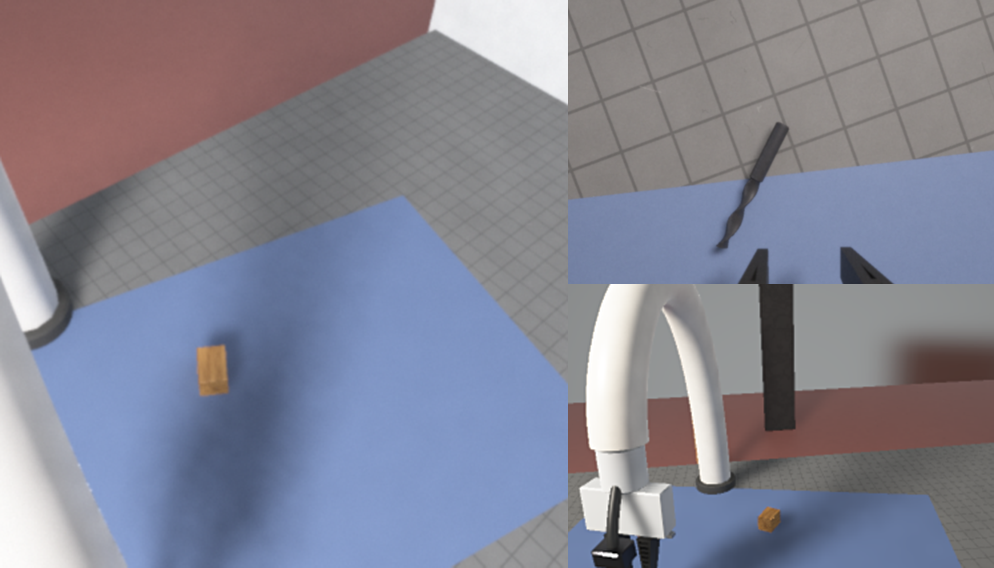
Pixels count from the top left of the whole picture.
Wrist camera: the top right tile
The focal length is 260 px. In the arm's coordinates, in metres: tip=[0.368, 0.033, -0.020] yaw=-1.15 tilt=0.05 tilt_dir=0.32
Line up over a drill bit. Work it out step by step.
Drill bit: pixel (755, 180)
Spot straight below the gripper: (797, 236)
Gap right in the image: about -0.020 m
Gap up in the image: about 0.027 m
Image right, in the arm's axes = (cos(yaw), sin(yaw)) = (cos(-1.15), sin(-1.15)) = (0.408, -0.913)
Image up, in the arm's axes = (-sin(yaw), cos(yaw)) = (0.913, 0.408)
Move = gap right * image right + gap up * image up = -0.020 * (0.408, -0.913) + 0.027 * (0.913, 0.408) = (0.016, 0.029) m
Goal = tip + move = (0.368, 0.033) + (0.016, 0.029) = (0.384, 0.062) m
Distance to move = sqrt(0.016^2 + 0.029^2) = 0.033 m
Lined up to begin with (within 0.02 m)? 0.033 >= 0.02, so no
